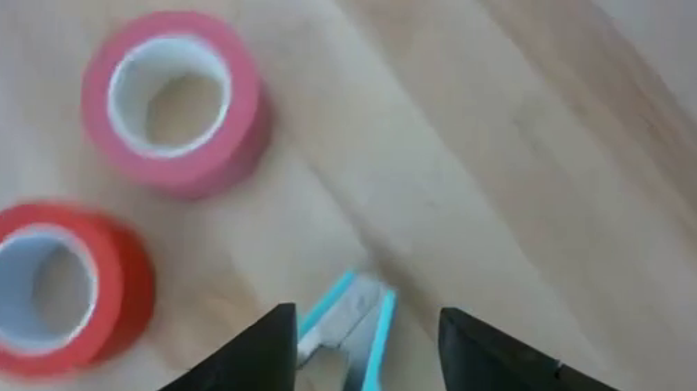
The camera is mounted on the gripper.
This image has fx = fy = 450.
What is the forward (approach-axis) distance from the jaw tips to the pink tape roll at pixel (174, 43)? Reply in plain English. About 0.073 m, forward only.
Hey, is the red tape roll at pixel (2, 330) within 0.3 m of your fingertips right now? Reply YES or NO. YES
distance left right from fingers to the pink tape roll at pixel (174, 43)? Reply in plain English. It comes to 0.063 m to the left.
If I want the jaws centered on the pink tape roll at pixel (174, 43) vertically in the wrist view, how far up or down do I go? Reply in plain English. Should be 0.069 m up.
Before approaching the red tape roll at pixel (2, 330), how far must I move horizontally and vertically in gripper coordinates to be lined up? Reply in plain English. Go 0.123 m to the left and 0.024 m down.
